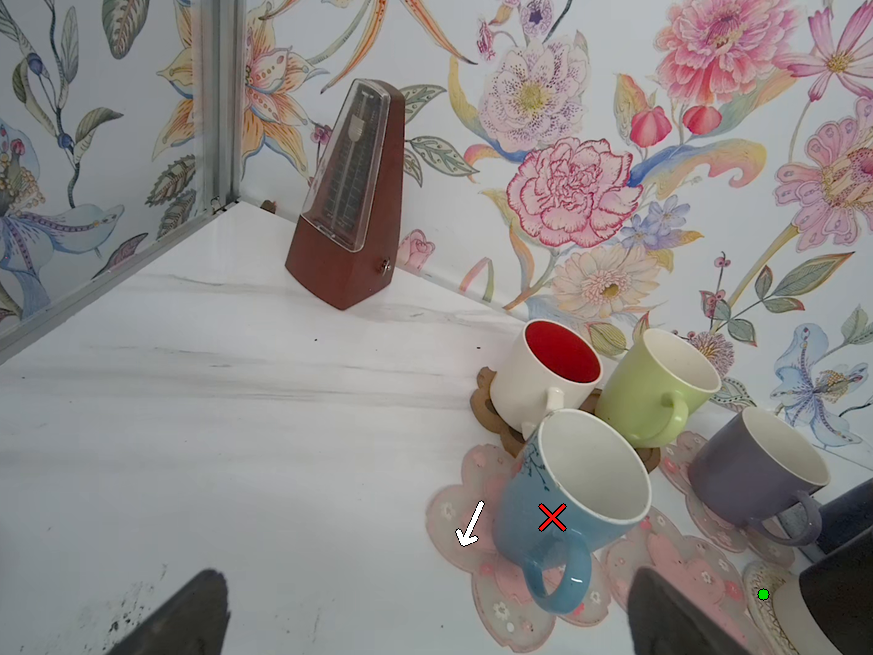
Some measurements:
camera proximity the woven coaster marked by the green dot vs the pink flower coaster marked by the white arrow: pink flower coaster
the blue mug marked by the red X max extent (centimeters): 11.5
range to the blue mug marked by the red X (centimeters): 25.8
